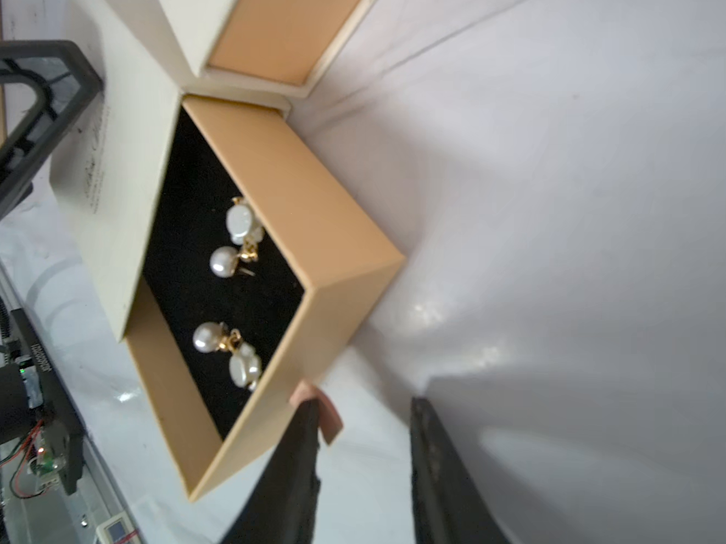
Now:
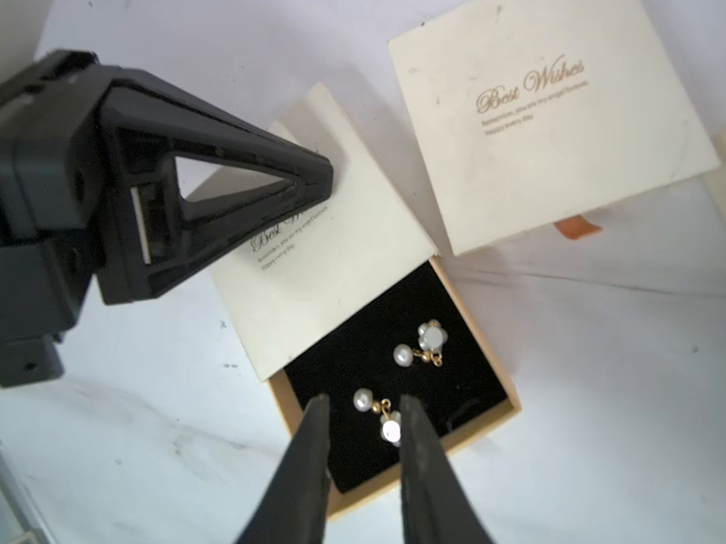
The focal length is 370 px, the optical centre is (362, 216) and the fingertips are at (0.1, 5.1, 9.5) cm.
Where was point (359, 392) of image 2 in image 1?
[199, 329]
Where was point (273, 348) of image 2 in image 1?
[116, 301]
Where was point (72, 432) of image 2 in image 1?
[118, 424]
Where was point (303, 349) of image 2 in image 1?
[133, 293]
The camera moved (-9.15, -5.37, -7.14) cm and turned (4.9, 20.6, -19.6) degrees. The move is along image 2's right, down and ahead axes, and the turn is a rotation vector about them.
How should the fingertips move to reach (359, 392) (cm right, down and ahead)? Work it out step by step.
Match in image 1: (199, 329)
Lens distortion: small
With the camera's turn undone = (199, 329) rotated by (-4.9, -20.6, 19.6) degrees = (-56, 294)
Shift in x = -56 - 359 = -415 px
Pixels from centre = -56 - 362 = -418 px
Depth = (focal length × move right - pixels from centre × move ahead) / shift = (370 × (-9.15) - (-418) × (-7.14)) / (-415) = (-3385.5 - 2984.52) / (-415) = -6370.02 / (-415) = 15.3 cm
Right of the camera ≈ -0.1 cm
Down from the camera ≈ 6.8 cm
From the fingertips = (right, down, depth) - fingertips = (-0.1, 6.8, 15.3) - (0.1, 5.1, 9.5) = (-0.2, 1.7, 5.8) cm
Would the fingertips close on that exact spot? no
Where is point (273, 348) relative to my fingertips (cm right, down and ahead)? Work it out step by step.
Match in image 1: (116, 301)
Lens distortion: small
With the camera's turn undone = (116, 301) rotated by (-4.9, -20.6, 19.6) degrees = (-190, 221)
Shift in x = -190 - 273 = -463 px
Pixels from centre = -190 - 362 = -552 px
Depth = (focal length × move right - pixels from centre × move ahead) / shift = (370 × (-9.15) - (-552) × (-7.14)) / (-463) = (-3385.5 - 3941.28) / (-463) = -7326.78 / (-463) = 15.8 cm
Right of the camera ≈ -3.8 cm
Down from the camera ≈ 5.3 cm
From the fingertips = (right, down, depth) - fingertips = (-3.8, 5.3, 15.8) - (0.1, 5.1, 9.5) = (-3.9, 0.2, 6.3) cm
Would the fingertips close on that exact spot? no
